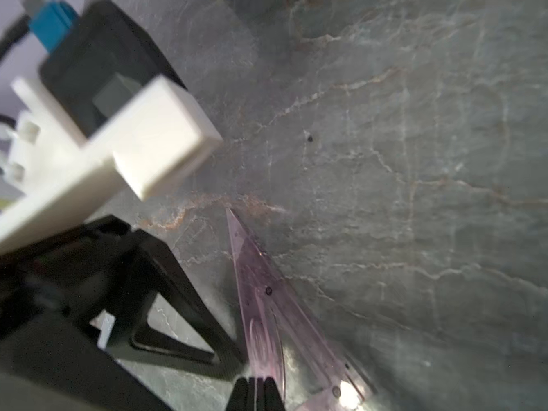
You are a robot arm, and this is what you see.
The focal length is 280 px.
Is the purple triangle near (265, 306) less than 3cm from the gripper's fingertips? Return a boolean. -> false
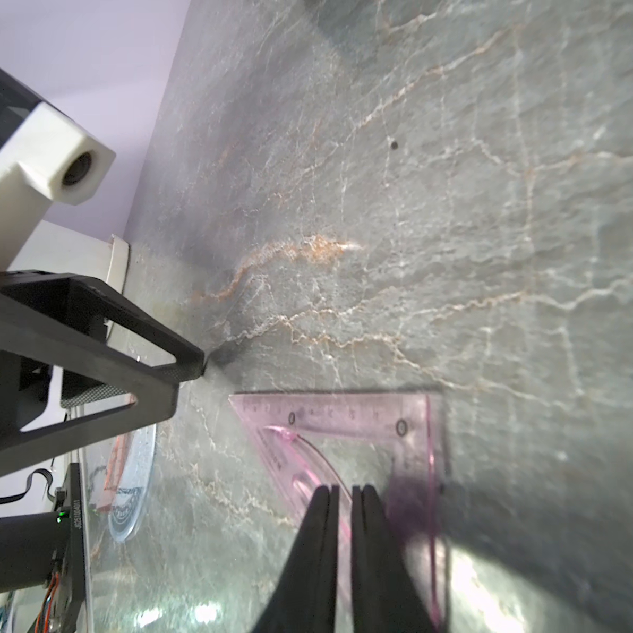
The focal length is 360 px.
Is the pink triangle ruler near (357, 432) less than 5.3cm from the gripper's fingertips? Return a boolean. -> true
